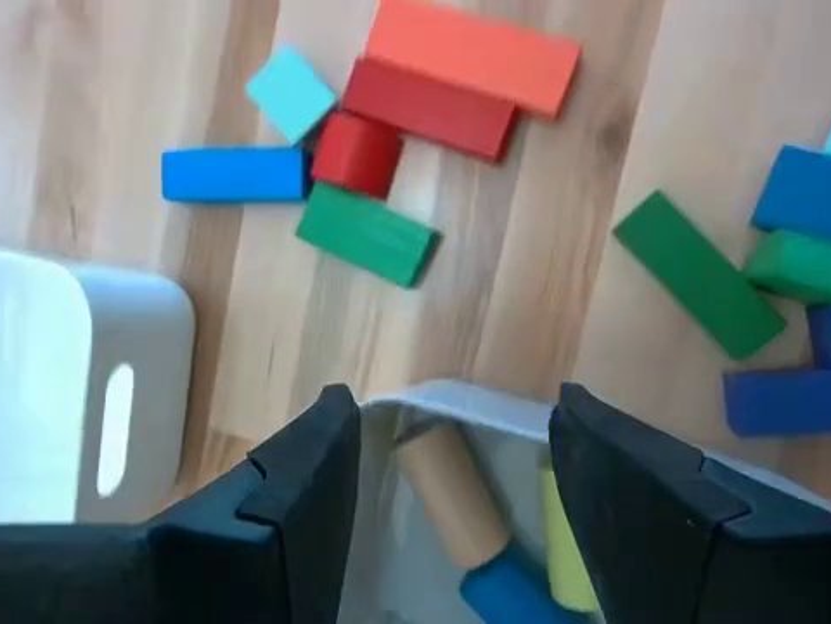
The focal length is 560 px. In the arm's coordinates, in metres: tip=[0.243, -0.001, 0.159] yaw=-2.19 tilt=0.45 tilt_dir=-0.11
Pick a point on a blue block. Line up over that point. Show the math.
Blue block: at (824, 193)
Going straight down, the gripper lands at: (502, 371)
Gap right in the image: about 0.122 m
Gap up in the image: about 0.068 m
Image right, in the arm's axes = (cos(yaw), sin(yaw)) = (cos(-2.19), sin(-2.19)) = (-0.580, -0.814)
Image up, in the arm's axes = (-sin(yaw), cos(yaw)) = (0.814, -0.580)
Move = gap right * image right + gap up * image up = 0.122 * (-0.580, -0.814) + 0.068 * (0.814, -0.580) = (-0.015, -0.139) m
Goal = tip + move = (0.243, -0.001) + (-0.015, -0.139) = (0.228, -0.140) m
Length of the move = sqrt((-0.015)^2 + (-0.139)^2) = 0.140 m
Lined up to begin with (within 0.02 m)? 0.140 >= 0.02, so no
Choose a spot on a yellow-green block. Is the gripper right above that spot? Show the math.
Yellow-green block: at (572, 586)
Going straight down, the gripper lands at: (502, 371)
Gap right in the image: about 0.029 m
Gap up in the image: about -0.087 m
Image right, in the arm's axes = (cos(yaw), sin(yaw)) = (cos(-2.19), sin(-2.19)) = (-0.580, -0.814)
Image up, in the arm's axes = (-sin(yaw), cos(yaw)) = (0.814, -0.580)
Move = gap right * image right + gap up * image up = 0.029 * (-0.580, -0.814) + (-0.087) * (0.814, -0.580) = (-0.088, 0.027) m
Goal = tip + move = (0.243, -0.001) + (-0.088, 0.027) = (0.155, 0.026) m
Length of the move = sqrt((-0.088)^2 + 0.027^2) = 0.092 m
Lined up (within 0.02 m)? 0.092 >= 0.02, so no
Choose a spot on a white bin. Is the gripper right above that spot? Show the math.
White bin: at (18, 354)
Going straight down, the gripper lands at: (502, 371)
Gap right in the image: about -0.272 m
Gap up in the image: about 0.006 m
Image right, in the arm's axes = (cos(yaw), sin(yaw)) = (cos(-2.19), sin(-2.19)) = (-0.580, -0.814)
Image up, in the arm's axes = (-sin(yaw), cos(yaw)) = (0.814, -0.580)
Move = gap right * image right + gap up * image up = -0.272 * (-0.580, -0.814) + 0.006 * (0.814, -0.580) = (0.163, 0.218) m
Goal = tip + move = (0.243, -0.001) + (0.163, 0.218) = (0.406, 0.217) m
Length of the move = sqrt(0.163^2 + 0.218^2) = 0.272 m
Lined up (within 0.02 m)? 0.272 >= 0.02, so no
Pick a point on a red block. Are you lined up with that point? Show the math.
Red block: at (444, 113)
Going straight down, the gripper lands at: (502, 371)
Gap right in the image: about -0.022 m
Gap up in the image: about 0.112 m
Image right, in the arm's axes = (cos(yaw), sin(yaw)) = (cos(-2.19), sin(-2.19)) = (-0.580, -0.814)
Image up, in the arm's axes = (-sin(yaw), cos(yaw)) = (0.814, -0.580)
Move = gap right * image right + gap up * image up = -0.022 * (-0.580, -0.814) + 0.112 * (0.814, -0.580) = (0.104, -0.047) m
Goal = tip + move = (0.243, -0.001) + (0.104, -0.047) = (0.347, -0.048) m
Length of the move = sqrt(0.104^2 + (-0.047)^2) = 0.114 m
Lined up (within 0.02 m)? 0.114 >= 0.02, so no
